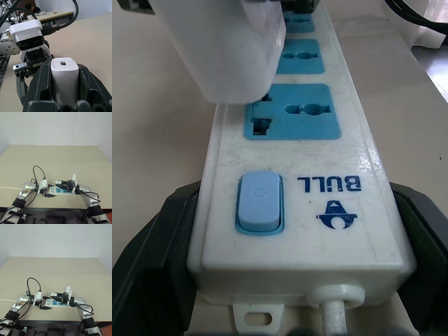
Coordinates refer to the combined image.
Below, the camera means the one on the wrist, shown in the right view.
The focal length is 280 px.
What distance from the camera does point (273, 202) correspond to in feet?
0.237

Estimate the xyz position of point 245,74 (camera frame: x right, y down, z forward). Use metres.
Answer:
(-0.010, -0.026, 0.075)

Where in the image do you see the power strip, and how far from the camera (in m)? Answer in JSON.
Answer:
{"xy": [311, 160], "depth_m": 0.086}

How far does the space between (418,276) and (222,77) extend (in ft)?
0.235

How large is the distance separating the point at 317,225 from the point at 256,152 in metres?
0.030

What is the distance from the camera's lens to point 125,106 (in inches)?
5.62

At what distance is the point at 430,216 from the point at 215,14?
0.071 m

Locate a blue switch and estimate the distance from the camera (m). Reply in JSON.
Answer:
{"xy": [260, 203], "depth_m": 0.072}

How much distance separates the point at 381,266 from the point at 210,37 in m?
0.068

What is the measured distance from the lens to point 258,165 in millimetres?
84

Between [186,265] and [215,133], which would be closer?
[186,265]

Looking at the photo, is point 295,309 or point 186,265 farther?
point 295,309

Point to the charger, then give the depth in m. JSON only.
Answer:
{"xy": [226, 48], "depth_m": 0.068}

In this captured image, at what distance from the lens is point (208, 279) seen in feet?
0.223

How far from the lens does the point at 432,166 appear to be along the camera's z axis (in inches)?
5.00

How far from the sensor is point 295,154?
8.7 cm

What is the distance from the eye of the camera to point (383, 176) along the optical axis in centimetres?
8.2

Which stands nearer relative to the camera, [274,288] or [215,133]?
[274,288]

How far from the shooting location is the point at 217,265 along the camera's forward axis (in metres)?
0.064

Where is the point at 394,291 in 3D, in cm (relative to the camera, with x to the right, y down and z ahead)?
(3.1, 3.4, 7.6)
